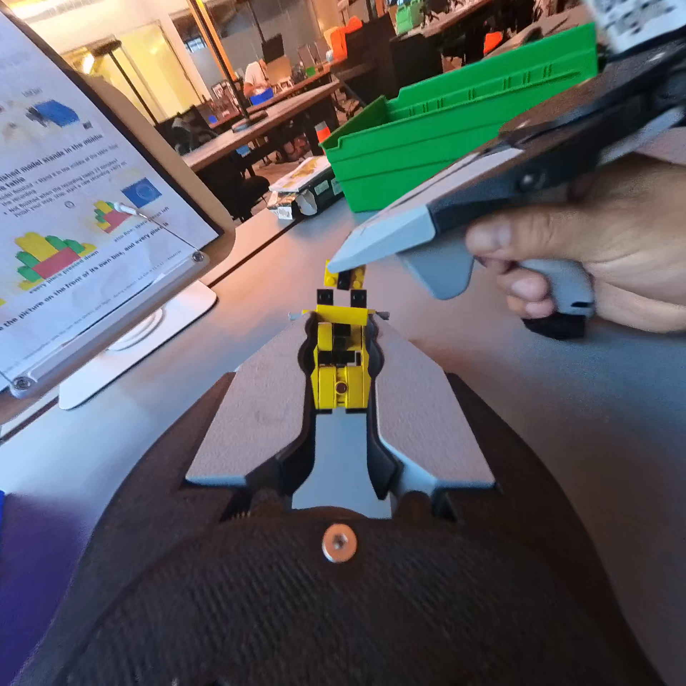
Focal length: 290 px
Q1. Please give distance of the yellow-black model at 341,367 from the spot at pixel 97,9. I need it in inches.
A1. 310.2

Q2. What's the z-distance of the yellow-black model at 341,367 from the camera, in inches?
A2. 5.8

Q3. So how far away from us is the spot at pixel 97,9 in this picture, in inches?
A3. 178.7

